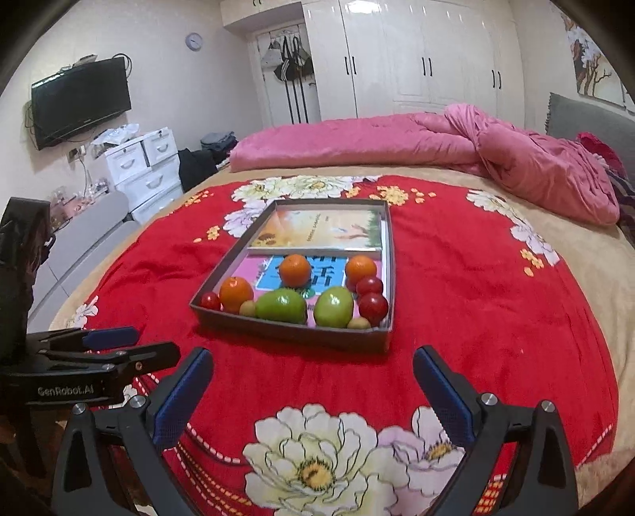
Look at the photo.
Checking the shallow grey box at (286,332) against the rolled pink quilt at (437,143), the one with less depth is the shallow grey box.
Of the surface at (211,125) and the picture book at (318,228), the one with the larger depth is the surface at (211,125).
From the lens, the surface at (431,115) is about 89.1 cm away.
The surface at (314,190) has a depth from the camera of 54.7 cm.
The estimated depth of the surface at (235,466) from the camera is 15.4 cm.
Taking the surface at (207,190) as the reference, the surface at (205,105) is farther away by 120.7 cm.
